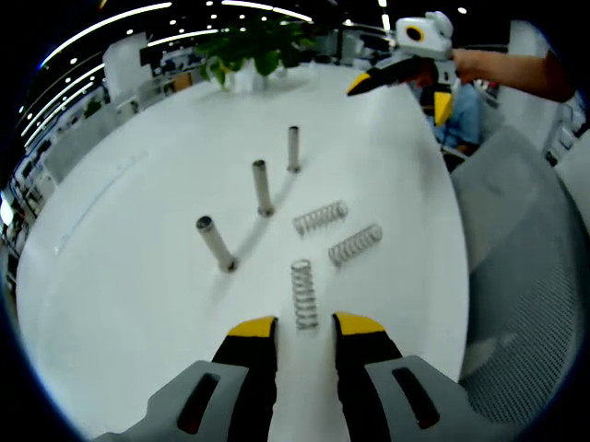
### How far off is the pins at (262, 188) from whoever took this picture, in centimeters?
Looks like 16.3 centimeters.

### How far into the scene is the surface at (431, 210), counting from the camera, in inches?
That's 8.0 inches.

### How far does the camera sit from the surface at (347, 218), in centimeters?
18.9 centimeters, roughly.

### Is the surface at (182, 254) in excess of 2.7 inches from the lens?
Yes

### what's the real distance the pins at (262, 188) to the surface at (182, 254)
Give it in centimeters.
They're about 9.8 centimeters apart.

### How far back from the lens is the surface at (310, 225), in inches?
Approximately 7.1 inches.

